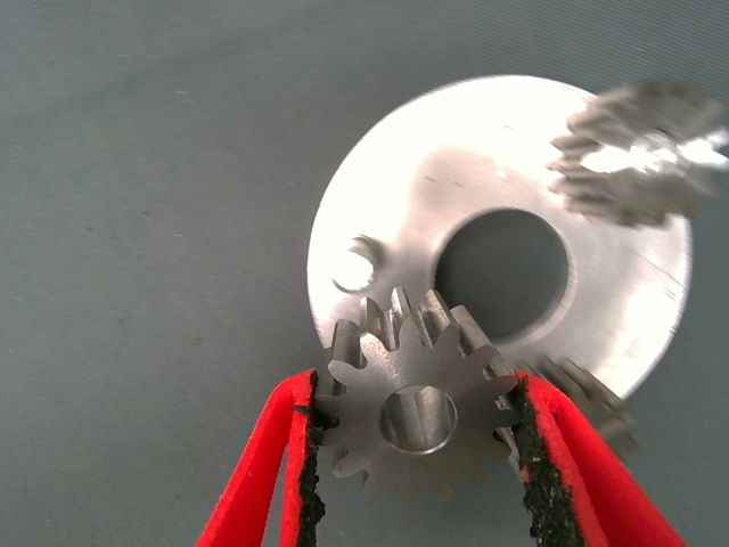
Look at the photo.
the smaller gear at <415, 405> depth:
3.8 inches.
the smaller gear at <415, 405> to the bare pin at <362, 260> dist:
2.8 inches.
the bare pin at <362, 260> depth value:
6.2 inches.
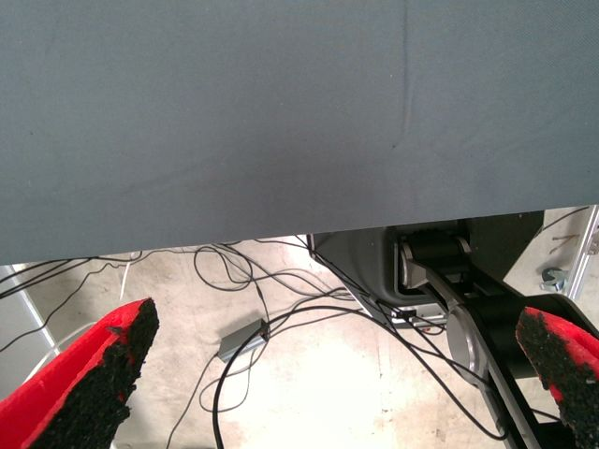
the floor at <304, 393> depth:
68.8 inches.
pixel <190, 367> to the floor at <304, 393> dist:
22.0 inches.
pixel <463, 346> depth value:
24.1 inches.
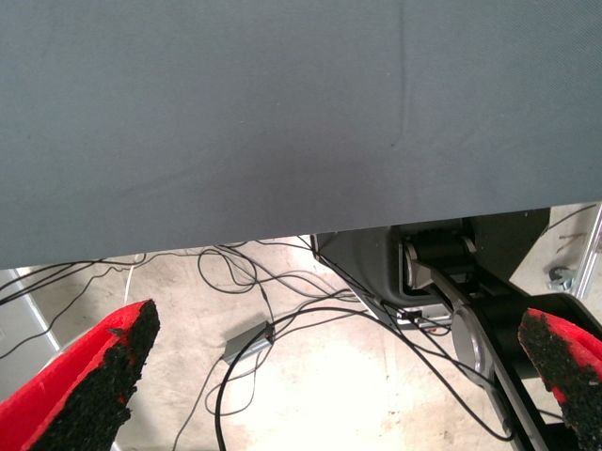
pixel <456, 256> depth:
40.1 inches.
pixel <34, 79> to pixel <442, 285> dist:
32.1 inches.
pixel <442, 285> depth value:
33.5 inches.
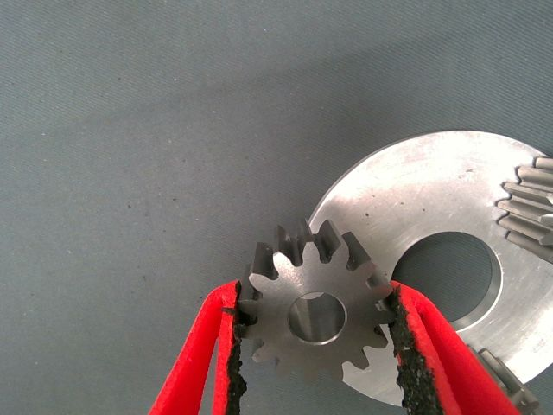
pixel <9, 318> depth:
6.9 inches.
pixel <219, 21> to the smaller gear at <315, 316> dist:
4.9 inches.
the smaller gear at <315, 316> depth value:
3.8 inches.
